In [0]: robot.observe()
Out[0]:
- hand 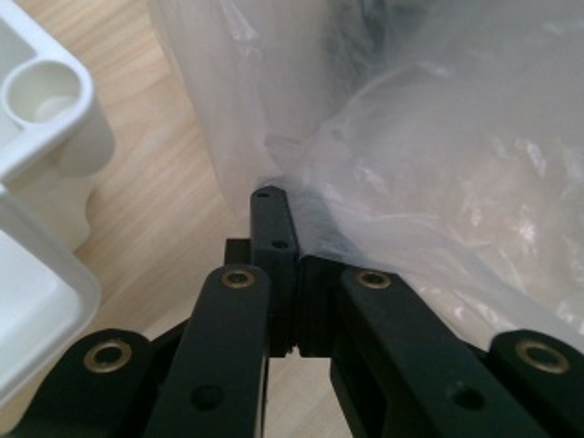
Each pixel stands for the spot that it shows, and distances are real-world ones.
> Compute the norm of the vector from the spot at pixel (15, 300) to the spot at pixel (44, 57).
10 cm
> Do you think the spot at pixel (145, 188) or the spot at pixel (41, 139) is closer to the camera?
The spot at pixel (41, 139)
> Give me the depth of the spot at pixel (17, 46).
9 cm
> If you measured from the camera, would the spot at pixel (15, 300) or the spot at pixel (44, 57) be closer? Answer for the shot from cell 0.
The spot at pixel (44, 57)
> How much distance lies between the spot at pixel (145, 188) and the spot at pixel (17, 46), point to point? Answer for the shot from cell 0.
7 cm
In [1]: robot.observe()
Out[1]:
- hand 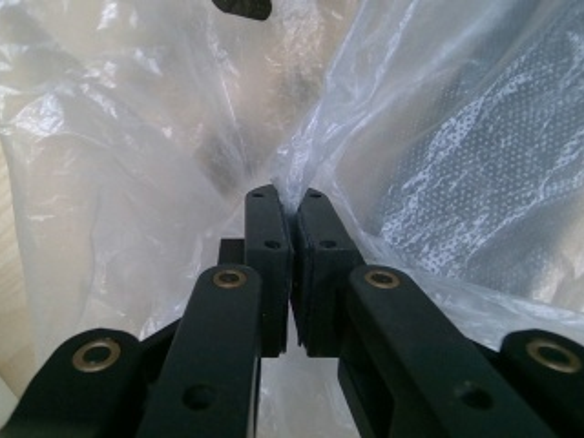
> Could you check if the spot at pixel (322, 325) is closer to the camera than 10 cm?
Yes
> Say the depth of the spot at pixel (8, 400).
13 cm
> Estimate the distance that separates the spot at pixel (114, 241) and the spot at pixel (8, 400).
7 cm
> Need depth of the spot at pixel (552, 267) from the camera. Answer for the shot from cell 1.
17 cm
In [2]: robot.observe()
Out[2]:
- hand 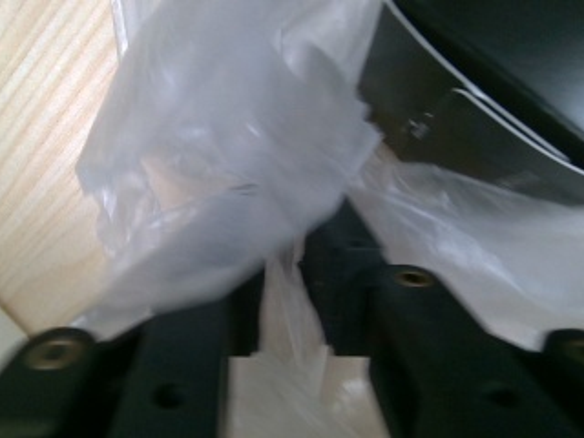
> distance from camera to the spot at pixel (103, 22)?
13 cm
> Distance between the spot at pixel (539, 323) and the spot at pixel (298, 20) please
9 cm
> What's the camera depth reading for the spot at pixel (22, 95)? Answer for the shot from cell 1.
17 cm
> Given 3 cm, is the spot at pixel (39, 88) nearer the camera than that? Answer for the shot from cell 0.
No
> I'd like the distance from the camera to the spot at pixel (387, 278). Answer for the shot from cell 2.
8 cm
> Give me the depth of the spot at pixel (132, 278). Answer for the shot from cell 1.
16 cm
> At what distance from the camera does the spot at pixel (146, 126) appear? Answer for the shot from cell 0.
17 cm
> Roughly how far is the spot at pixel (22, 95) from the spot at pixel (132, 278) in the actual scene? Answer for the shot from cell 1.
10 cm
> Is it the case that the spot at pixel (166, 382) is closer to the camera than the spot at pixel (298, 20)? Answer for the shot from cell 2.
Yes
